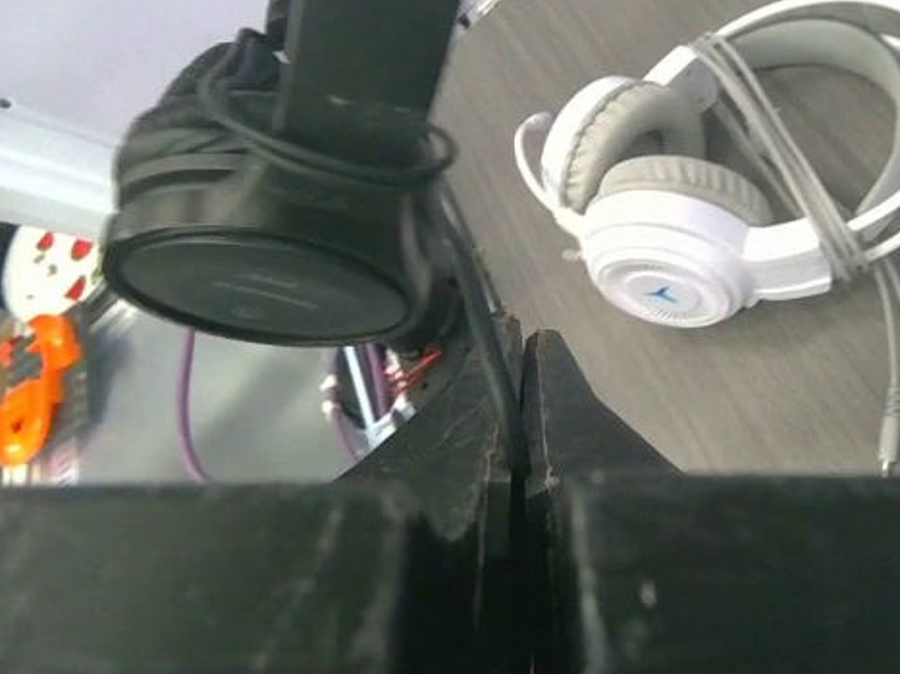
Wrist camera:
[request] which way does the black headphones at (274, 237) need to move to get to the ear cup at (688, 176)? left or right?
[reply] right
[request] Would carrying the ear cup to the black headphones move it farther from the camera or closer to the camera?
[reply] closer
